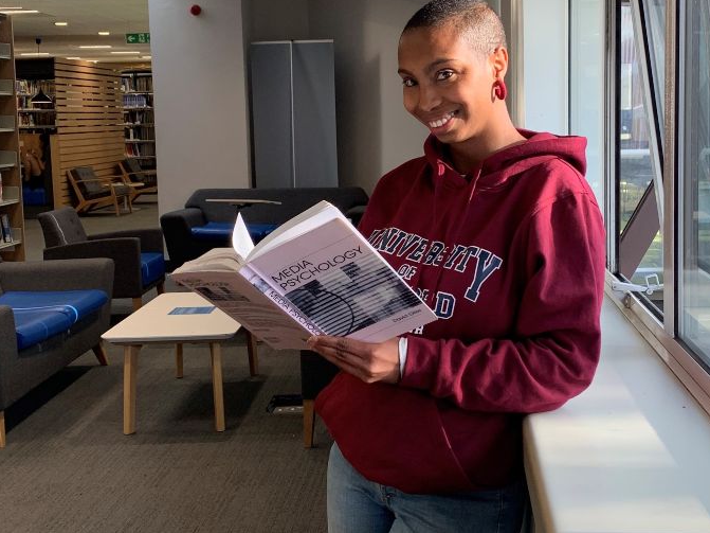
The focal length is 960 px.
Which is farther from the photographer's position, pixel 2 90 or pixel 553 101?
pixel 2 90

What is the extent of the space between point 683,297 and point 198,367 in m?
4.20

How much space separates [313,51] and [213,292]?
8857 millimetres

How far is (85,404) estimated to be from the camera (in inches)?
207

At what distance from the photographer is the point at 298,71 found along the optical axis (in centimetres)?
1017

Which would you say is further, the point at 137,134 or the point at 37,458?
the point at 137,134

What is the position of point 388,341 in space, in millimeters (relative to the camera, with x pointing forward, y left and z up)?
(1479, -52, -116)

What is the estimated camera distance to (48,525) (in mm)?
3644

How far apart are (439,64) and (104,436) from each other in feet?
12.0

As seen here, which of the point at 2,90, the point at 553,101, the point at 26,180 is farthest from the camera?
the point at 26,180

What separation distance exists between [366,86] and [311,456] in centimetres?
707

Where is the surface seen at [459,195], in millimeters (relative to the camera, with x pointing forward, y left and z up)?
(1579, -173, 117)

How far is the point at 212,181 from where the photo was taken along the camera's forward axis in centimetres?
1026

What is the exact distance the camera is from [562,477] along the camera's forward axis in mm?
1420

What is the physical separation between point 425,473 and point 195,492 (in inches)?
101

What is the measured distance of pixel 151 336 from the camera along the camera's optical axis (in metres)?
4.71

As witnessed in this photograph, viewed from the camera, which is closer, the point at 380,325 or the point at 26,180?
the point at 380,325

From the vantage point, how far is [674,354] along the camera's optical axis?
207 cm

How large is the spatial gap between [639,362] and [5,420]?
3.78 metres

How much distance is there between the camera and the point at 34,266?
6105 millimetres

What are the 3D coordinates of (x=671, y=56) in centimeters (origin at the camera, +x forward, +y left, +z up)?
(210, -71, 47)

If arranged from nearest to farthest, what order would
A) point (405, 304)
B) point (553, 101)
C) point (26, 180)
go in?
point (405, 304) < point (553, 101) < point (26, 180)

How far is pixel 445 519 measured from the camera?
5.11ft
